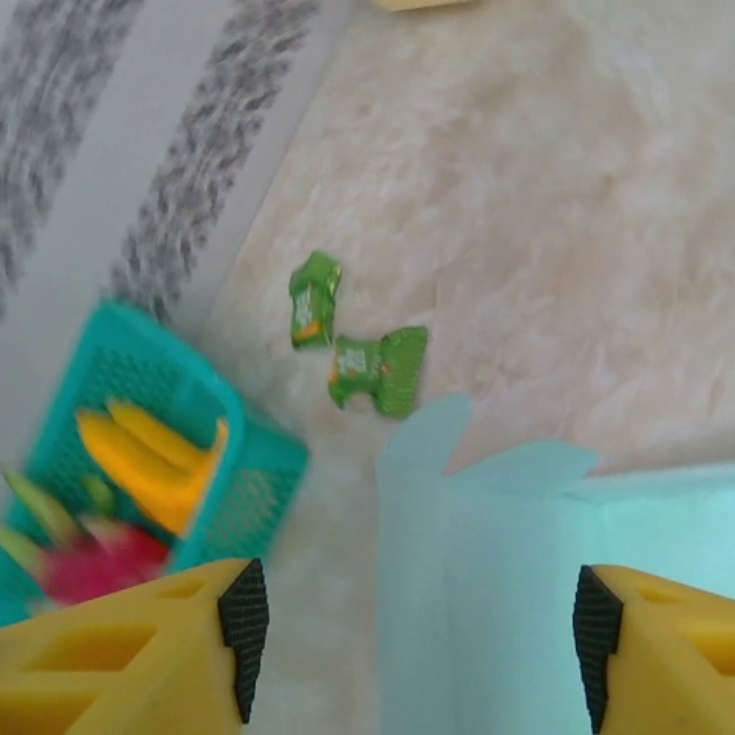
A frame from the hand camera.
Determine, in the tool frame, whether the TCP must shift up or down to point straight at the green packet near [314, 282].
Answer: In the gripper frame, the vertical direction toward the green packet near [314, 282] is down.
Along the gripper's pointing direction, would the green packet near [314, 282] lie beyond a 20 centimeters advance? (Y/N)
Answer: Y
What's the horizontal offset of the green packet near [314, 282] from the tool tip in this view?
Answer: Measured left/right from the fingertips, the green packet near [314, 282] sits 8.6 centimeters to the left.
